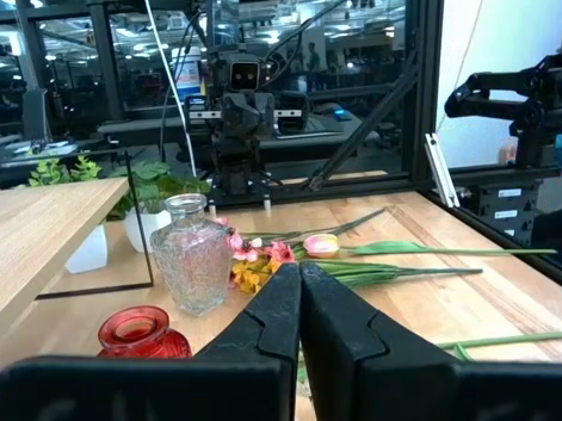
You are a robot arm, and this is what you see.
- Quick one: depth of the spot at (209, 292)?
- 420 millimetres
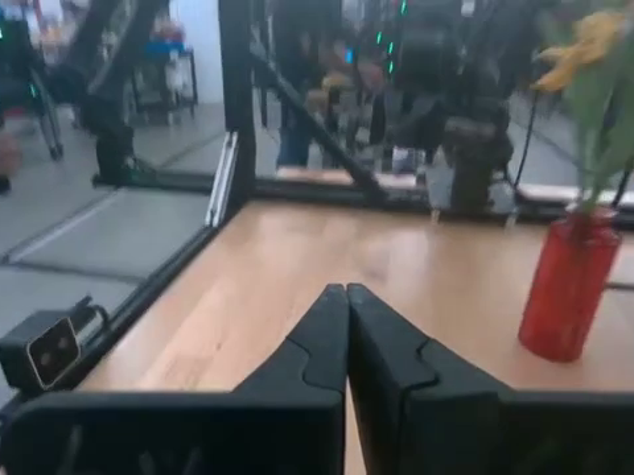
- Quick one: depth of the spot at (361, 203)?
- 667 millimetres
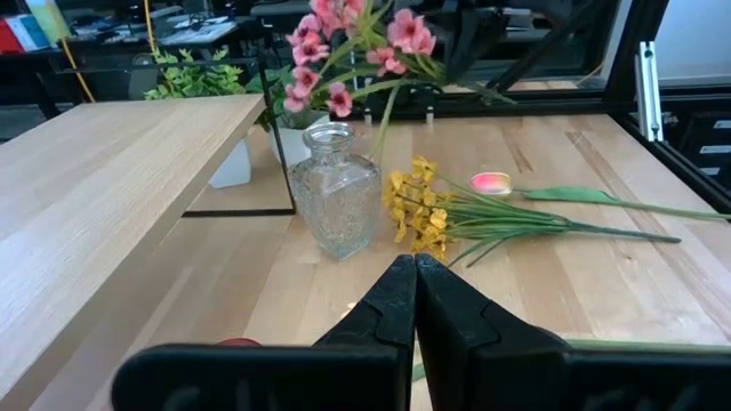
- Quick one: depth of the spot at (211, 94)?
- 451 millimetres
